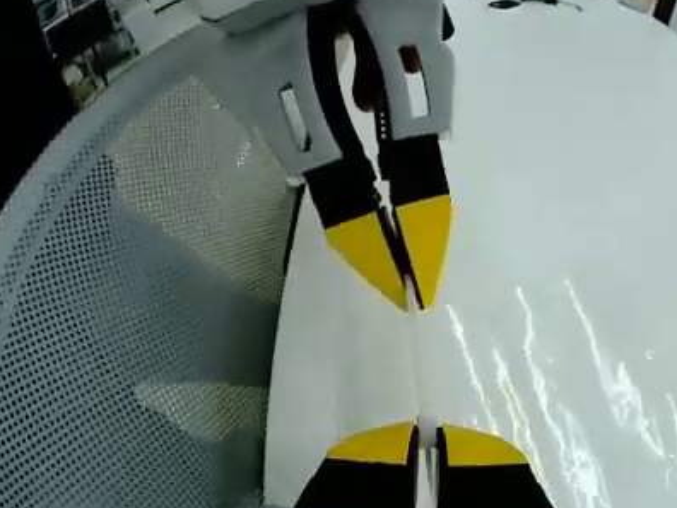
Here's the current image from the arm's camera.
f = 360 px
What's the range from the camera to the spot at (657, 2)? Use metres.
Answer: 1.574 metres
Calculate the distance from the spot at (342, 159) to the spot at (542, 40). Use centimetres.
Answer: 65.5 centimetres
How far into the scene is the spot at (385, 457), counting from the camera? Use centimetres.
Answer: 8.8 centimetres
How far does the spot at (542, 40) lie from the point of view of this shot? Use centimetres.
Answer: 52.6 centimetres
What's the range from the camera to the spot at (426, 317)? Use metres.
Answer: 0.229 metres
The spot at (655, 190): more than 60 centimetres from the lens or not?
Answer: no
